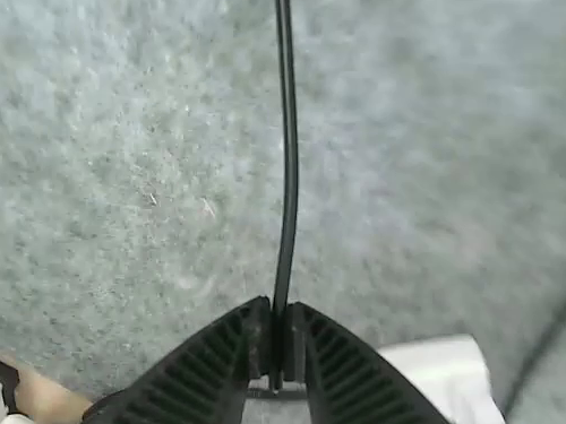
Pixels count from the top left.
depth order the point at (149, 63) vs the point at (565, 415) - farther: point at (565, 415)
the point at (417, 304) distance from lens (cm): 20.3
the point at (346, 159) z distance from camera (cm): 17.9
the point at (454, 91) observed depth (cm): 16.5
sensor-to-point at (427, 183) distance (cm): 18.0
